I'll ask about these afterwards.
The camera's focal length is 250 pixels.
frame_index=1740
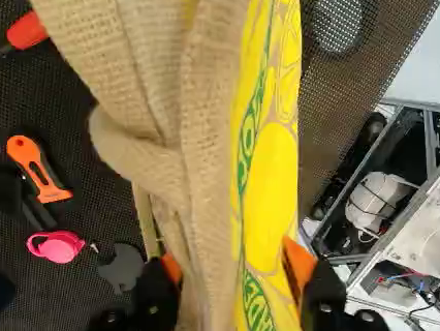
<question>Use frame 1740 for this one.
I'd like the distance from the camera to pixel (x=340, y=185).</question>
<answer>83.5 cm</answer>
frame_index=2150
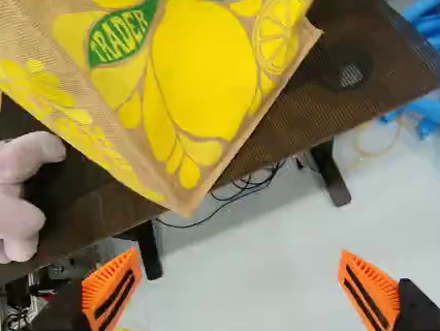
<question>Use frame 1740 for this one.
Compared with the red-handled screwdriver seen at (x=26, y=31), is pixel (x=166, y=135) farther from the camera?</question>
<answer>No</answer>
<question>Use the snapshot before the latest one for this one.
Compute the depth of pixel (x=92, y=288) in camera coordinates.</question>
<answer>43.3 cm</answer>
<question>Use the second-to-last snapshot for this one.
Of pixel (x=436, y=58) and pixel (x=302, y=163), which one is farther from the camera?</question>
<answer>Pixel (x=436, y=58)</answer>
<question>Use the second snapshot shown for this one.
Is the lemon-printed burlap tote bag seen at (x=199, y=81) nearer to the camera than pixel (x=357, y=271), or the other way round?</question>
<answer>Pixel (x=357, y=271)</answer>
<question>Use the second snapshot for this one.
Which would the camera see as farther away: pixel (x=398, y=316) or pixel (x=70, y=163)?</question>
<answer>Pixel (x=70, y=163)</answer>
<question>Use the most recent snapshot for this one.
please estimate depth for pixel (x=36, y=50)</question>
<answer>22.1 cm</answer>
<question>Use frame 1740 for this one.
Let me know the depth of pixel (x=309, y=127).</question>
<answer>35.6 cm</answer>
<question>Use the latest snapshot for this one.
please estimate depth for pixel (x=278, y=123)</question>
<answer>43.8 cm</answer>
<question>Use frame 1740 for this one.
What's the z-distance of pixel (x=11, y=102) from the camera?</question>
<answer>34.0 cm</answer>
